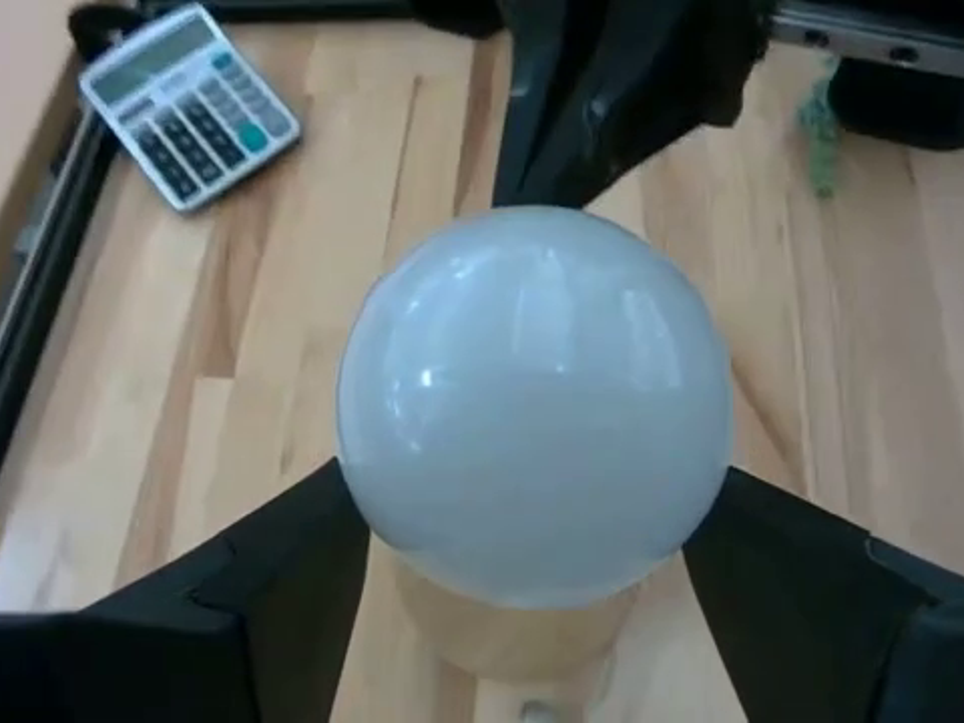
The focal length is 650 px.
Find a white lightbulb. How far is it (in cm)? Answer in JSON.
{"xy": [537, 390], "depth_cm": 8.2}
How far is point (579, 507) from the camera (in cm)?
8.3
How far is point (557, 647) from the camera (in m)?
0.333
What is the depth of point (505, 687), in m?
0.357
